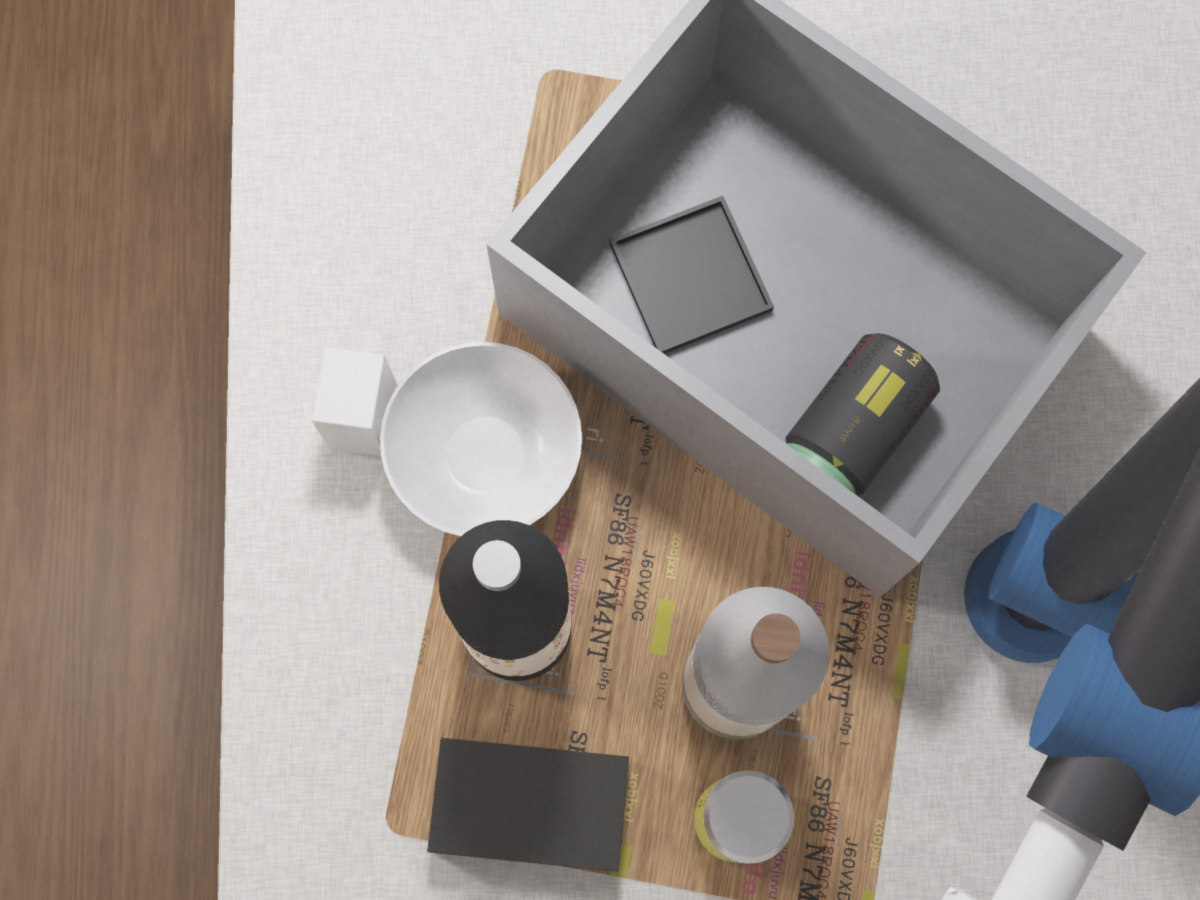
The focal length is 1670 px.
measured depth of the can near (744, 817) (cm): 121
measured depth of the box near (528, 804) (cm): 130
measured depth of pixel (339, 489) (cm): 139
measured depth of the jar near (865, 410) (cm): 133
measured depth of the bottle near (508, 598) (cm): 109
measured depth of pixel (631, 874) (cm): 132
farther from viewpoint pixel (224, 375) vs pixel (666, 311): pixel (224, 375)
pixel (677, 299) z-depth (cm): 143
